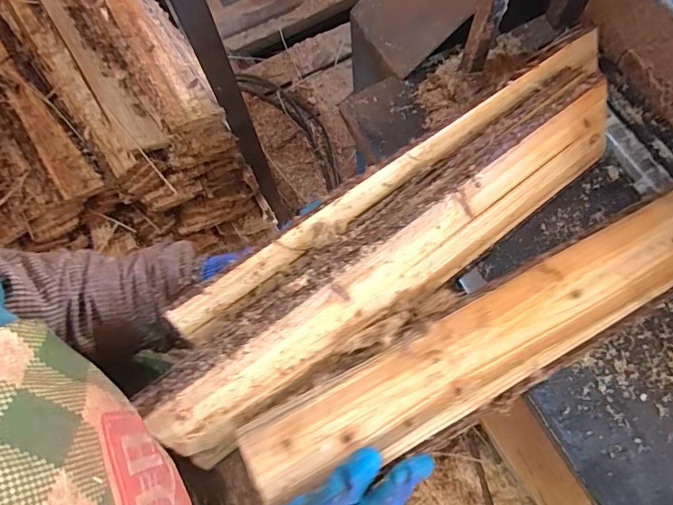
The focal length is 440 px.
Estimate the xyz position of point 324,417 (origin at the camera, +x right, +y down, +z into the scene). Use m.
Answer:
(-0.009, 0.137, 0.366)

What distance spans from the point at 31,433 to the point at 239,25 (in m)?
1.634

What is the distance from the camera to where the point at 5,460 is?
0.188 metres

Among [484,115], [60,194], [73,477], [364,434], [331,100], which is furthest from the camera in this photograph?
[331,100]

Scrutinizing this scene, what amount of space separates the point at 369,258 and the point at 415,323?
0.254 ft

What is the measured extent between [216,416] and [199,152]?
50.2cm

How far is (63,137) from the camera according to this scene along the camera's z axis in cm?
75.0

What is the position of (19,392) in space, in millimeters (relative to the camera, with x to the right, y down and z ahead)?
(-146, 65, 215)

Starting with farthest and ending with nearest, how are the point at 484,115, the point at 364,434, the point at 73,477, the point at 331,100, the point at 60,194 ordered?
the point at 331,100
the point at 60,194
the point at 484,115
the point at 364,434
the point at 73,477

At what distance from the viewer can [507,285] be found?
40.4 cm

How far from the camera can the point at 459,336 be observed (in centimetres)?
38.6

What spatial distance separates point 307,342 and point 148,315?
0.460 feet

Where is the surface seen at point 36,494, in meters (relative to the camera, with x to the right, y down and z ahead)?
(-0.121, 0.098, 0.188)

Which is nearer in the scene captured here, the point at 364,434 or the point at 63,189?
the point at 364,434

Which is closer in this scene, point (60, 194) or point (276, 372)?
point (276, 372)

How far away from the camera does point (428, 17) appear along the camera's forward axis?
508 mm

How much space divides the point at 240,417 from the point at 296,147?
1.180 m

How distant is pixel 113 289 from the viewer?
1.258ft

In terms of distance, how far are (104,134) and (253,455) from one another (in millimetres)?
590

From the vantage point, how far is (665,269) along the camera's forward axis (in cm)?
40.8

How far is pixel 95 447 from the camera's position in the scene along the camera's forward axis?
0.765ft

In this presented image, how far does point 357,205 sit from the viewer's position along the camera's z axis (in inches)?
15.49

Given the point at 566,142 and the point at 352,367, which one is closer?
the point at 352,367
